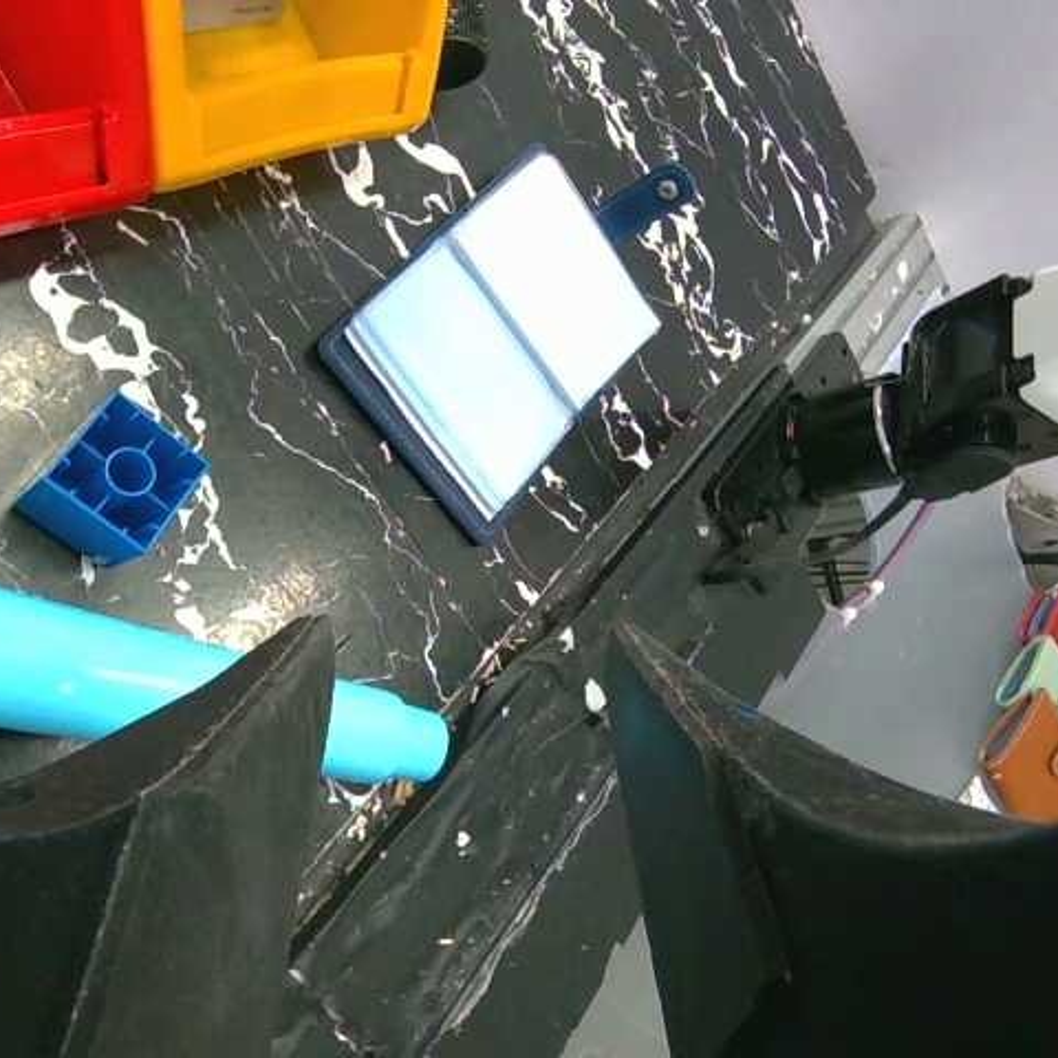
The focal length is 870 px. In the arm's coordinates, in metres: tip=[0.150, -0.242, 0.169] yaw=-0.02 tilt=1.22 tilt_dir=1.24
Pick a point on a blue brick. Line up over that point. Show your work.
Blue brick: pixel (109, 497)
Where the gripper would land: (151, 682)
Offset right in the picture ≈ -0.030 m
Offset up in the picture ≈ 0.045 m
Picture right, in the arm's axes = (cos(yaw), sin(yaw)) = (cos(-0.02), sin(-0.02)) = (1.000, -0.020)
Picture up, in the arm's axes = (-sin(yaw), cos(yaw)) = (0.020, 1.000)
Move = offset right × picture right + offset up × picture up = -0.030 × (1.000, -0.020) + 0.045 × (0.020, 1.000) = (-0.029, 0.046) m
New position = tip + move = (0.150, -0.242) + (-0.029, 0.046) = (0.121, -0.196) m
Length of the move = √((-0.029)² + 0.046²) = 0.054 m
Already lined up (within 0.02 m)? 0.054 ≥ 0.02, so no
